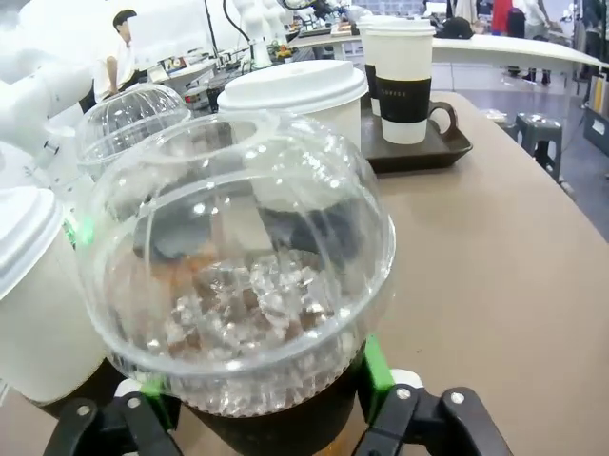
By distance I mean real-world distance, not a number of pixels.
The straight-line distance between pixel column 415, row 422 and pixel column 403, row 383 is 0.6 inches.
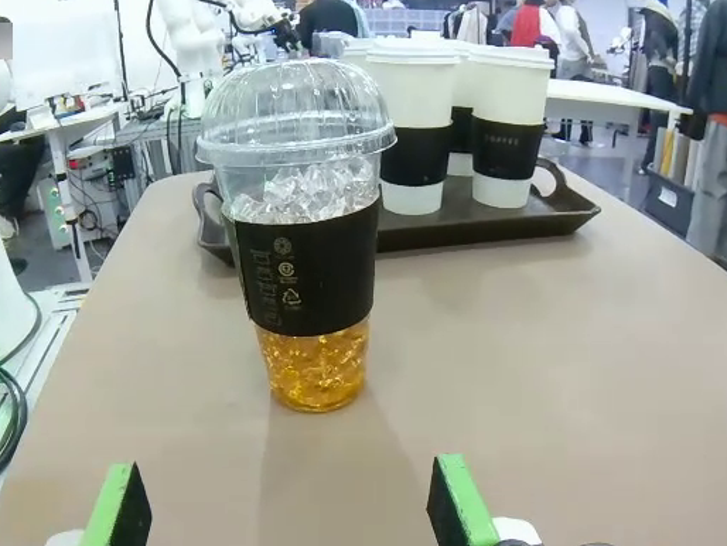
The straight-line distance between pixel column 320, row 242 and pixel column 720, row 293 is 11.8 inches.
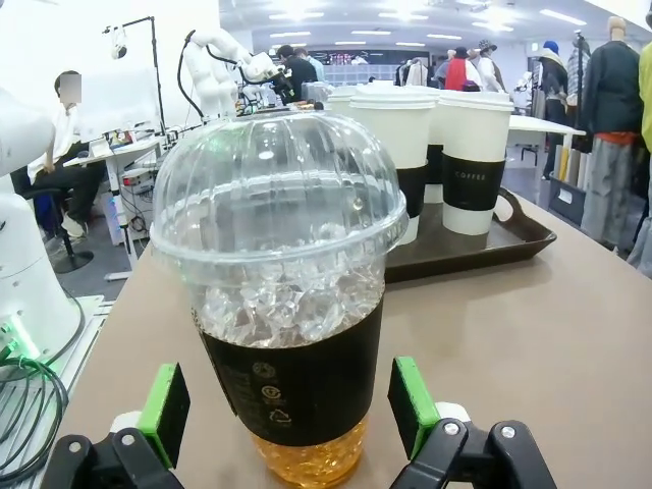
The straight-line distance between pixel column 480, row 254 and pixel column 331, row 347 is 10.2 inches.
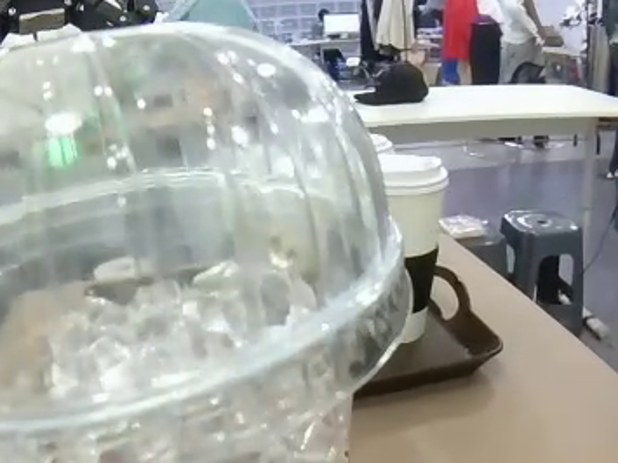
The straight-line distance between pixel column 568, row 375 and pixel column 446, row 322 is 5.9 inches.
